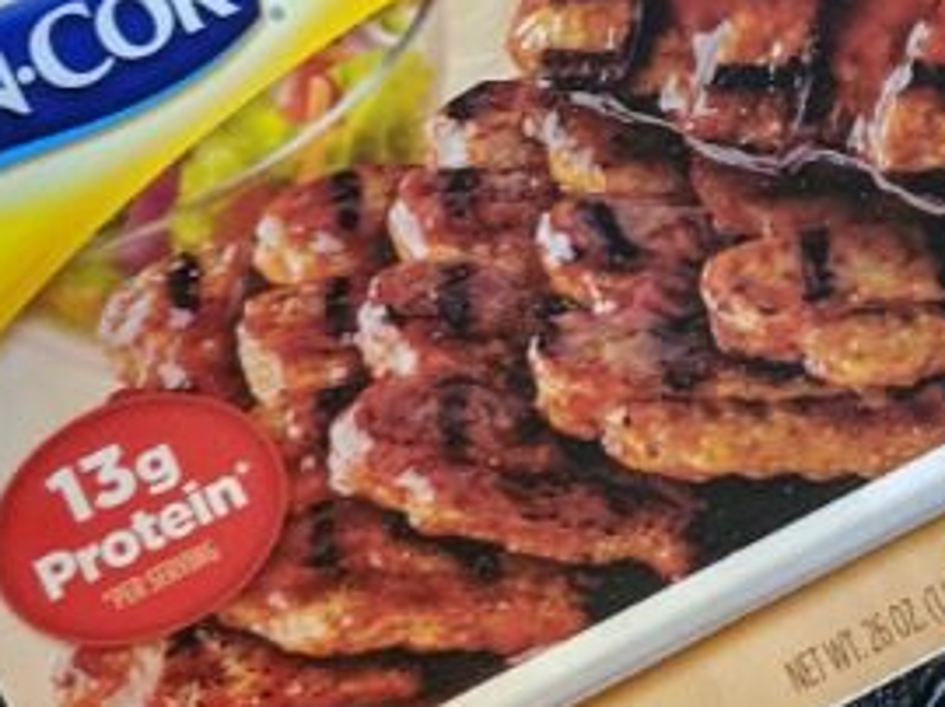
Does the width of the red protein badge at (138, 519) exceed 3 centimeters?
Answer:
Yep.
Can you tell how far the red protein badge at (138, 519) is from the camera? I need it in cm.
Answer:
The camera sees the red protein badge at (138, 519) at a depth of 58.5 centimeters.
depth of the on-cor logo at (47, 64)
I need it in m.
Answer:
The estimated depth of the on-cor logo at (47, 64) from the camera is 0.590 meters.
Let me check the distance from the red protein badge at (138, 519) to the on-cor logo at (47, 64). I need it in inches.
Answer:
Measured point to point, the red protein badge at (138, 519) and the on-cor logo at (47, 64) are 3.5 inches apart.
